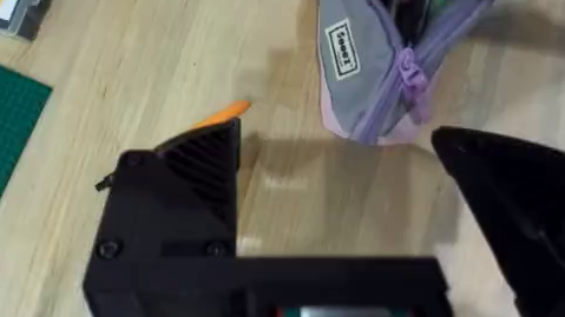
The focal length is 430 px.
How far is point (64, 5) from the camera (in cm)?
39.8
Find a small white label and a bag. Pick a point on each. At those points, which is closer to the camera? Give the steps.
Small white label: pixel (336, 32), depth ≈ 30.6 cm
Bag: pixel (379, 70), depth ≈ 27.1 cm
Comparison: 27.1 < 30.6
Closer to the camera: bag
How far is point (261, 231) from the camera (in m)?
0.339
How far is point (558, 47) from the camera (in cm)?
33.2
